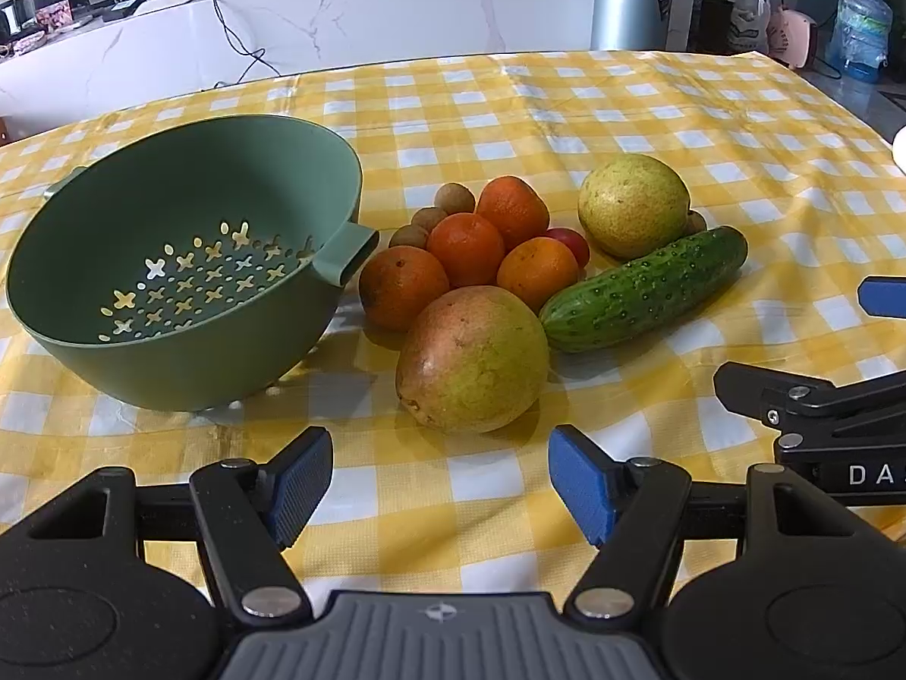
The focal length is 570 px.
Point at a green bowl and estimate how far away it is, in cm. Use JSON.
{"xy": [190, 266], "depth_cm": 35.6}
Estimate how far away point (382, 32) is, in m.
1.651
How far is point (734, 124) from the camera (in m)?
0.498
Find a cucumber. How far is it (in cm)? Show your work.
Position in the image: (646, 294)
Edge pixels: (634, 260), (662, 325)
Apparent span = √((662 - 634)² + (325 - 260)²) = 71 px
Real span ≈ 3.7 cm
Depth = focal length · real span / apparent span = 570 · 3.7 / 71 = 29.7 cm
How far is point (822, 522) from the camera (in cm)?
7.2
